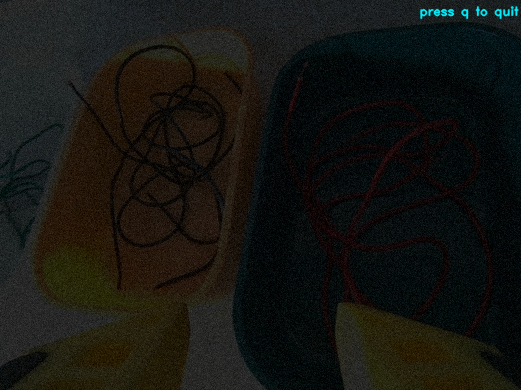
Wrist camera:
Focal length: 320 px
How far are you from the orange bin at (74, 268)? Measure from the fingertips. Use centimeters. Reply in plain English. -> Distance from the fingertips to the orange bin at (74, 268): 24.3 cm.
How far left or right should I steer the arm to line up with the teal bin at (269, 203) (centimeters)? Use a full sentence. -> With respect to the gripper tips, the lateral displacement of the teal bin at (269, 203) is 0.6 cm right.
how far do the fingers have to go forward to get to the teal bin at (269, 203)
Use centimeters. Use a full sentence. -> Projected onto the approach axis, the distance from the fingertips to the teal bin at (269, 203) comes to 12.6 cm.
